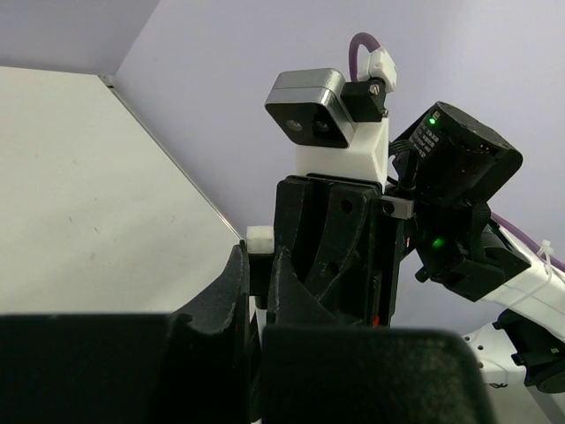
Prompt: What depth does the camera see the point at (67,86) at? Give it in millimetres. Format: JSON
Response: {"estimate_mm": 648}

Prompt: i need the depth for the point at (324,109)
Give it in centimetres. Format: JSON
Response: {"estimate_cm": 17.2}

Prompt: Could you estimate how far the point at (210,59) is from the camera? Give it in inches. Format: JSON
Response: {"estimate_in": 28.3}

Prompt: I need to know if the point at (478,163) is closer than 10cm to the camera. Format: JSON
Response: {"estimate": false}

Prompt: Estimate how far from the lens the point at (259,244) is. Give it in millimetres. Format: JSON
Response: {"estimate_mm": 139}

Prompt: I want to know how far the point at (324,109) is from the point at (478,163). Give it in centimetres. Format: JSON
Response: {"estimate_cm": 11.7}

